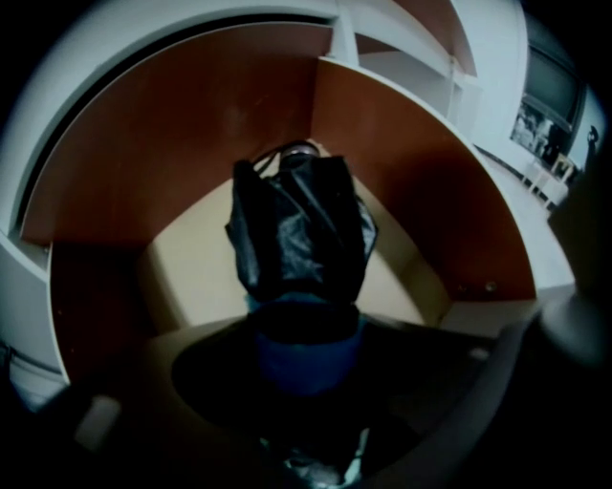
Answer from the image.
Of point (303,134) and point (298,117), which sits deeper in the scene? Point (303,134).
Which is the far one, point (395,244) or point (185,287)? Point (395,244).
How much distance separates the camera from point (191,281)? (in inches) Approximately 4.1in.
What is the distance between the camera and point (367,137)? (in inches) Approximately 3.9in.
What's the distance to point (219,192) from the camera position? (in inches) Approximately 5.0in.
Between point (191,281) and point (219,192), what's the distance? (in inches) Approximately 3.5in.
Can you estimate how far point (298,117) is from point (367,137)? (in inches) Approximately 2.9in.
